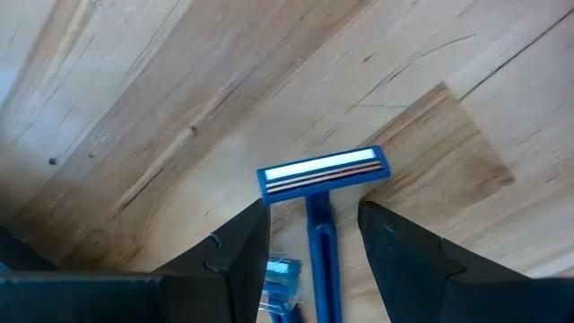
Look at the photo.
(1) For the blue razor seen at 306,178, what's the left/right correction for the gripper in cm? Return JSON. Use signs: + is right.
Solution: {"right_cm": -0.4}
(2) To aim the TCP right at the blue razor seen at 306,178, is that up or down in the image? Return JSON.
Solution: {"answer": "up"}
